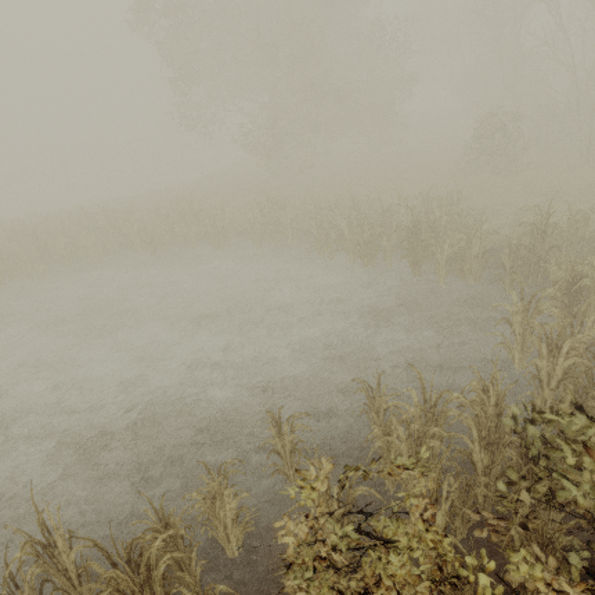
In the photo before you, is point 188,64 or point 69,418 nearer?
point 69,418

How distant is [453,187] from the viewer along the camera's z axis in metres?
20.3

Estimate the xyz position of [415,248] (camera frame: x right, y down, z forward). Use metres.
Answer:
(3.41, -1.37, 12.83)

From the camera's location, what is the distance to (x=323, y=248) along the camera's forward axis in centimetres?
1541

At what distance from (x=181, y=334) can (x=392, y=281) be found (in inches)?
247

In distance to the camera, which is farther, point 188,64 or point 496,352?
point 188,64

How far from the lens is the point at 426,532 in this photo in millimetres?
2593

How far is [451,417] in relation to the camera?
757 cm

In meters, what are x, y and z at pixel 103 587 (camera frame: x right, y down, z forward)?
(-1.94, 2.90, 4.23)

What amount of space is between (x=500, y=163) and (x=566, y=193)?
6.53 metres

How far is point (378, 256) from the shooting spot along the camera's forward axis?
15.3 meters

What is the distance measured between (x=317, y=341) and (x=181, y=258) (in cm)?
971

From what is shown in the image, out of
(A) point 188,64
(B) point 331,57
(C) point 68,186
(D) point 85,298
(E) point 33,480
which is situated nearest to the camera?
(E) point 33,480

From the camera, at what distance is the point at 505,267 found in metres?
11.0

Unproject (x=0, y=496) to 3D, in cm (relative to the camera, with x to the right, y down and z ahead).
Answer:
(-512, 344, 746)

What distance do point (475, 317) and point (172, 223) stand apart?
14.4m

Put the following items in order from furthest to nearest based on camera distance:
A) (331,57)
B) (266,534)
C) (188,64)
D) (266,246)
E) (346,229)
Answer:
(331,57) → (188,64) → (266,246) → (346,229) → (266,534)

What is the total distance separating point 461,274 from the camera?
40.8ft

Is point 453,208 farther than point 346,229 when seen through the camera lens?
No
